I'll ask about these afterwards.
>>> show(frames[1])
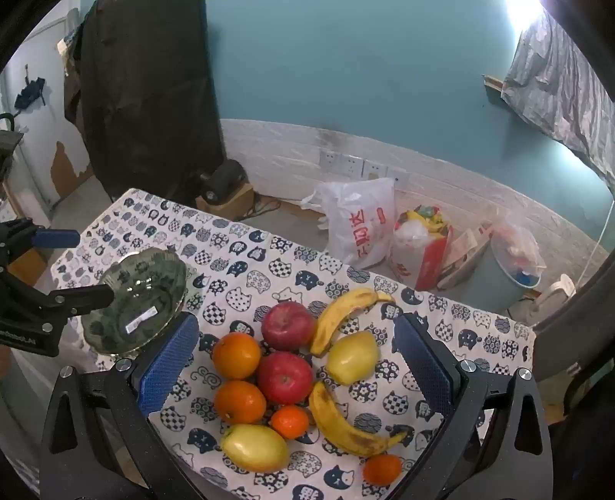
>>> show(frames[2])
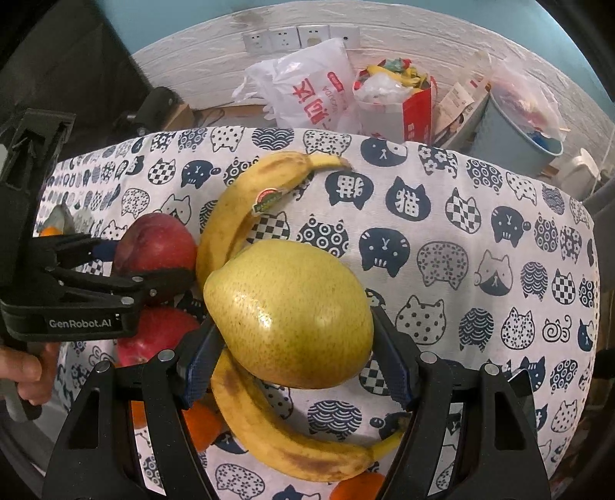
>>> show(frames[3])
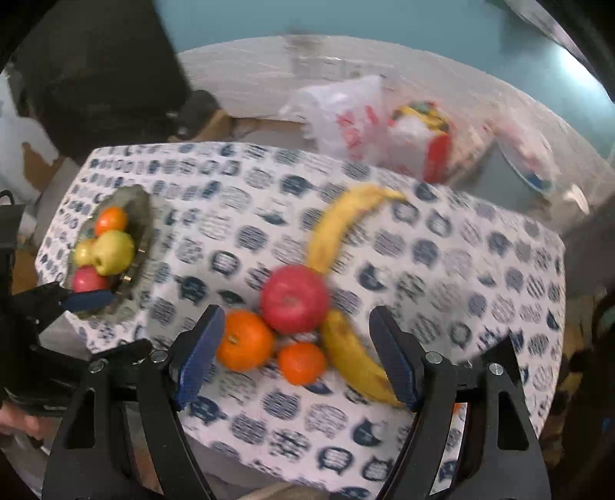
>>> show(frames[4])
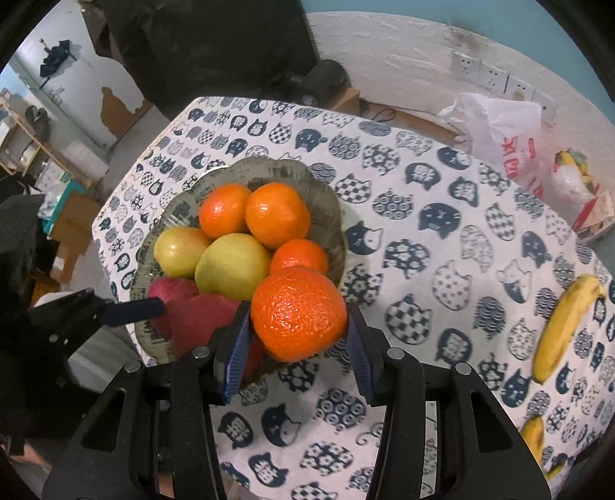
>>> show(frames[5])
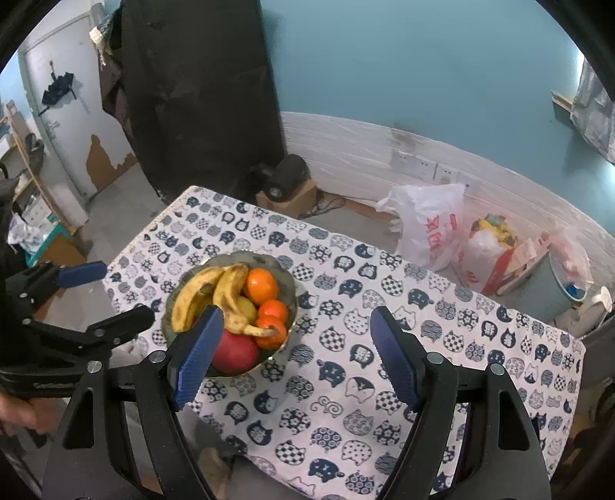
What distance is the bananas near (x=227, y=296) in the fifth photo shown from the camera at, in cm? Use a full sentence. The bananas near (x=227, y=296) in the fifth photo shown sits 31.1 cm from the camera.
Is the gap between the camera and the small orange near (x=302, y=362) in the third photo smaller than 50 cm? yes
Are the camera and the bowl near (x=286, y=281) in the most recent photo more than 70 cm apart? no
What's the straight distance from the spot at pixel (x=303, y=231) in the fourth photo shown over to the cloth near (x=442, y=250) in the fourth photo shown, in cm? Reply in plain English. Straight-line distance, the spot at pixel (x=303, y=231) in the fourth photo shown to the cloth near (x=442, y=250) in the fourth photo shown: 12.3 cm.
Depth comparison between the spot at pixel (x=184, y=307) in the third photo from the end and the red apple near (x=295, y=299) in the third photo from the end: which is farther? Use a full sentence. Of the spot at pixel (x=184, y=307) in the third photo from the end and the red apple near (x=295, y=299) in the third photo from the end, the one with the larger depth is the spot at pixel (x=184, y=307) in the third photo from the end.
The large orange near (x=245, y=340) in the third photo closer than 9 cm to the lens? no
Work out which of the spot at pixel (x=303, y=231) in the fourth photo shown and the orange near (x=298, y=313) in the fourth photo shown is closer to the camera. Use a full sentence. When the spot at pixel (x=303, y=231) in the fourth photo shown and the orange near (x=298, y=313) in the fourth photo shown are compared by distance to the camera, the closer is the orange near (x=298, y=313) in the fourth photo shown.
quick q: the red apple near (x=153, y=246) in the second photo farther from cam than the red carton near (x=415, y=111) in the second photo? no
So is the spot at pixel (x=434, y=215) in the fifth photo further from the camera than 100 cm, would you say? no
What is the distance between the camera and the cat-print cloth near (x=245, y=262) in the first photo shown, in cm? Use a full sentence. In camera coordinates, the cat-print cloth near (x=245, y=262) in the first photo shown has a depth of 41.2 cm.
